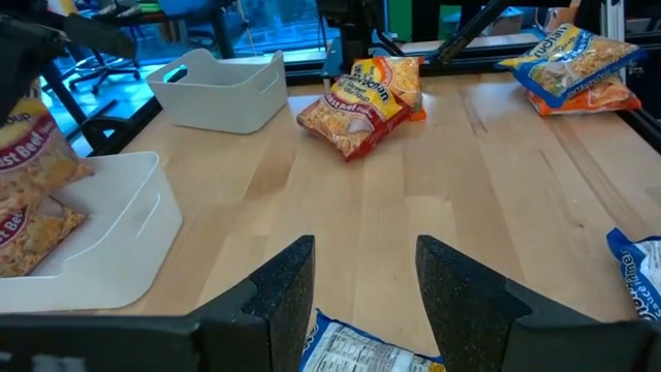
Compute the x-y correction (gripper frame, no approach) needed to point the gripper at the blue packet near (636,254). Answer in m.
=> 0.219 meters right / 0.077 meters down
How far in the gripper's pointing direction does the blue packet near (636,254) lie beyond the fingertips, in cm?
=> 12.3 centimeters
